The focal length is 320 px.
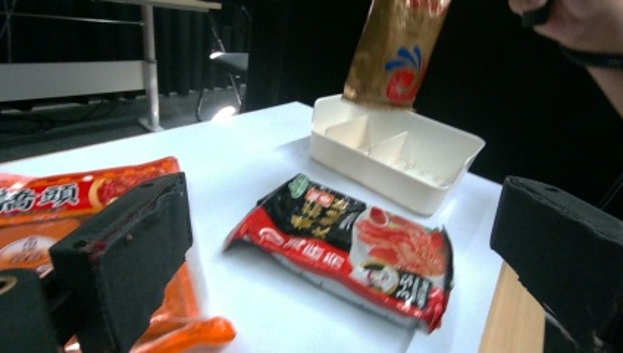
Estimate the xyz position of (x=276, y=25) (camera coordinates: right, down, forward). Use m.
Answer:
(-0.147, -0.668, 1.410)

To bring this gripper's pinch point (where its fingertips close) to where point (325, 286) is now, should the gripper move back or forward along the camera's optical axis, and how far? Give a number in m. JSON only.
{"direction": "forward", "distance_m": 0.170}

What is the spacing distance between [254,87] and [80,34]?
0.97m

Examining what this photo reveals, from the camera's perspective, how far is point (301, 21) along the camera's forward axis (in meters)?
1.39

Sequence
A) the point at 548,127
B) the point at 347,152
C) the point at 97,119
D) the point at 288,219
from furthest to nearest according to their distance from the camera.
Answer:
the point at 97,119 > the point at 548,127 > the point at 347,152 > the point at 288,219

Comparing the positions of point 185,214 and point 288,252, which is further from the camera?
point 288,252

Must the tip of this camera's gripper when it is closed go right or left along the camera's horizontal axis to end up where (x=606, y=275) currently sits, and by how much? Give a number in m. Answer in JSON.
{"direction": "right", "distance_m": 0.043}

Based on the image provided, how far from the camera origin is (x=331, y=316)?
0.874 ft

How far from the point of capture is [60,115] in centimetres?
178.0

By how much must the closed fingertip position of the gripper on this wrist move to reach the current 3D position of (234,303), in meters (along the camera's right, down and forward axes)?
(-0.073, 0.098, 0.147)

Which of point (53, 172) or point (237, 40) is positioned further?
point (237, 40)

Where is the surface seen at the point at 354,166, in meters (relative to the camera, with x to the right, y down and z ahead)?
(0.064, -0.013, 0.457)

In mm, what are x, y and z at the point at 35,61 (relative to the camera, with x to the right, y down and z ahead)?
(-1345, -565, 1551)

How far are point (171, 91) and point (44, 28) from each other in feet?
2.63

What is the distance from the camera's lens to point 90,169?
14.88 inches

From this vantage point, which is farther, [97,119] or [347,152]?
[97,119]

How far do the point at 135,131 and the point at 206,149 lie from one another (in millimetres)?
1574

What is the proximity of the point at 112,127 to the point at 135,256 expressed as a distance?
2.05 metres

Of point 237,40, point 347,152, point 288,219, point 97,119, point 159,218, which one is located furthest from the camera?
point 237,40

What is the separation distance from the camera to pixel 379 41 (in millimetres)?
329

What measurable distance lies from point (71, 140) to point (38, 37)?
0.50 meters

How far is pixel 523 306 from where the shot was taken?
329 millimetres

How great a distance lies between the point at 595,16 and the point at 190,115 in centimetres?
204.9

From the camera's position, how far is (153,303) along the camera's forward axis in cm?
7.1

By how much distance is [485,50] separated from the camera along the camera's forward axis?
3.007 feet

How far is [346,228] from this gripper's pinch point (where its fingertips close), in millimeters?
225

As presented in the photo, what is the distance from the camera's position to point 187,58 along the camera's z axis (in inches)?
87.21
